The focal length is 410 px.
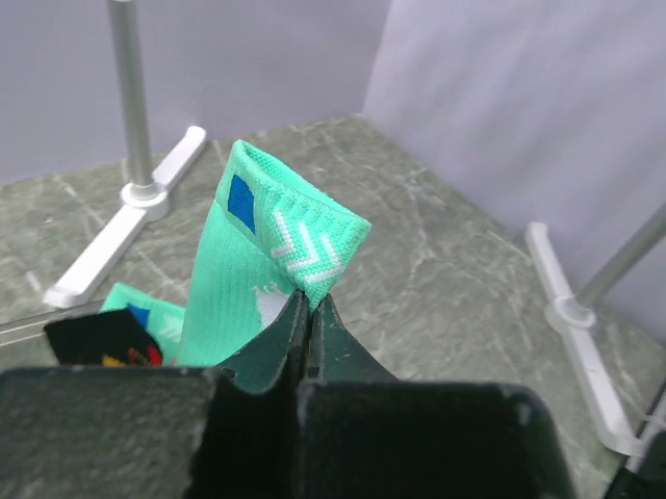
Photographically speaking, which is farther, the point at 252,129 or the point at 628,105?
the point at 252,129

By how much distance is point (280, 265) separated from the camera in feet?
0.46

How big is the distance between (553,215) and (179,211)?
1.912 ft

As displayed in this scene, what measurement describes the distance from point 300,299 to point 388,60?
0.79m

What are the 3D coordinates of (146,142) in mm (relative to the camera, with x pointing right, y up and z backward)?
(-218, 129, -476)

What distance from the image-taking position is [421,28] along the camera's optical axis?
0.73 meters

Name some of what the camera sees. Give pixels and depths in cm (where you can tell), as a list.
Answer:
- argyle sock [106, 339]
- mint-green sock [273, 241]: 13.9 cm

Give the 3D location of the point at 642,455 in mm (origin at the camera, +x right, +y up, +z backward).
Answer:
(329, -216, -427)

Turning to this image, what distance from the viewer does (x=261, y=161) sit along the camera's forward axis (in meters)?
0.16

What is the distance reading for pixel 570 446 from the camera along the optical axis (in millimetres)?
435

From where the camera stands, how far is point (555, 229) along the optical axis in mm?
670

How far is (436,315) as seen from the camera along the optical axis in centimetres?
52.5

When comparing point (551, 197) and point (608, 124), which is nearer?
point (608, 124)

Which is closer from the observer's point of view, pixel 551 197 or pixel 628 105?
pixel 628 105

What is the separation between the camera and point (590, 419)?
18.24 inches

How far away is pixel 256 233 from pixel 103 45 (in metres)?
0.51

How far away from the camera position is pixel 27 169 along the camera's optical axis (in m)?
0.54

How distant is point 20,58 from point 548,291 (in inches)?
29.22
